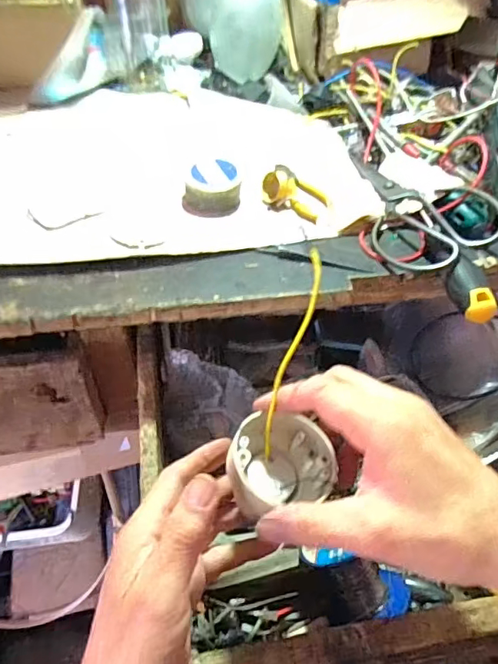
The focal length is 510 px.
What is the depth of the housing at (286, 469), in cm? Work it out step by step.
Opposite edges: (225, 466), (338, 466)
Physical span ~ 6.8 cm
Span in the image = 338 - 225 = 113 px
Distance = focal length * physical span / span in the image = 510 * 6.8 / 113 = 30.7 cm
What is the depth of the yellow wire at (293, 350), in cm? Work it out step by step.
Opposite edges: (320, 257), (264, 455)
Physical span ~ 12.0 cm
Span in the image = sqrt((320 - 264)**2 + (455 - 257)**2) = 206 px
Distance = focal length * physical span / span in the image = 510 * 12.0 / 206 = 29.7 cm
